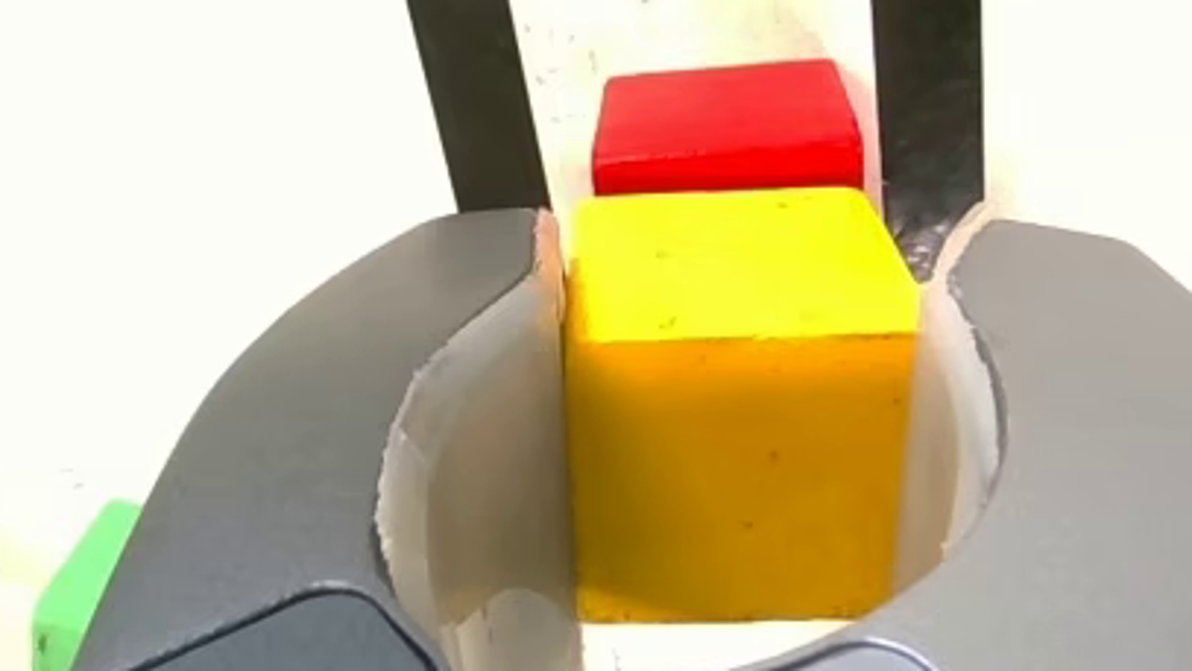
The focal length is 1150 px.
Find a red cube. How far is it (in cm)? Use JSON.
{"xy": [751, 124], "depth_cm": 17.5}
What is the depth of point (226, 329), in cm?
23.8
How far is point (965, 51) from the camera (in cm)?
19.7
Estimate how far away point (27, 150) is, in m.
0.222
